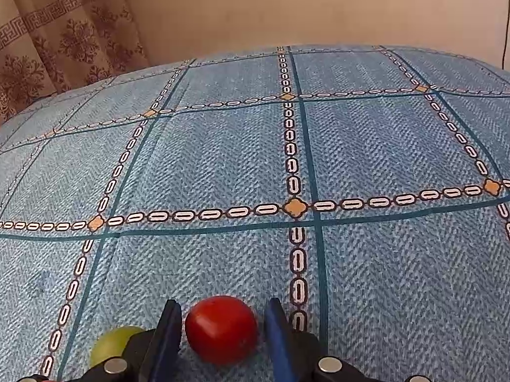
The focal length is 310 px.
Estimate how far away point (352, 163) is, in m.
0.173
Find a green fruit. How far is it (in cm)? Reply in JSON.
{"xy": [111, 344], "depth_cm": 11.2}
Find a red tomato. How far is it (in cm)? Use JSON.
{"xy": [221, 328], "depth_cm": 10.9}
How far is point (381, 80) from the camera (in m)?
0.233
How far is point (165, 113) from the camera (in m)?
0.262
